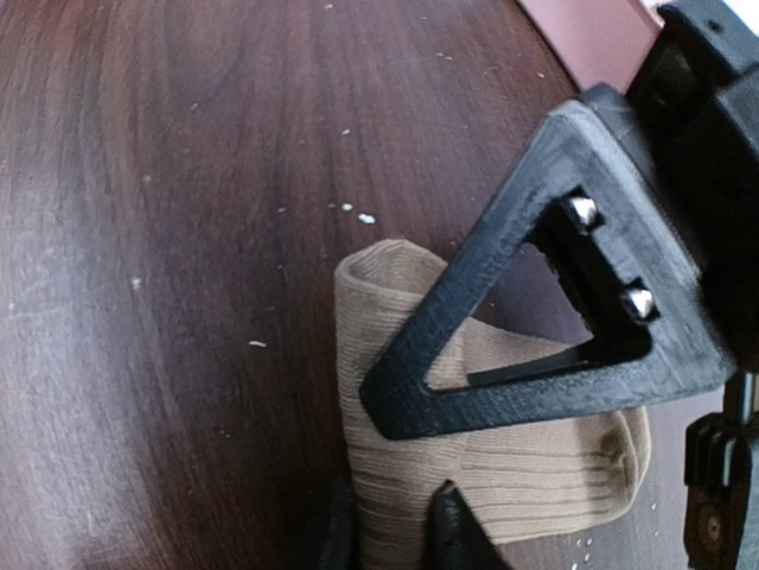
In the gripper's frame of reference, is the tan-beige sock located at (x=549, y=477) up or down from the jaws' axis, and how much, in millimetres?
Shift 32 millimetres down.
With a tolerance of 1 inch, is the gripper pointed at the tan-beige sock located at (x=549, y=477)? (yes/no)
No
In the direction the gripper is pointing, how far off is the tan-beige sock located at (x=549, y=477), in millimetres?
That'd be 27 millimetres.
